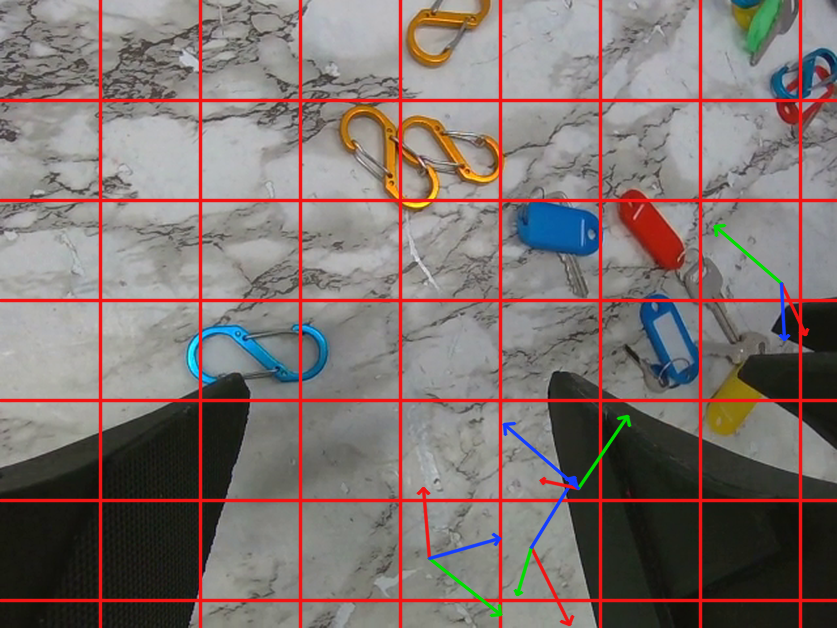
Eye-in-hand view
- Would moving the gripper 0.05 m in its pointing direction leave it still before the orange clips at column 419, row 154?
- Yes
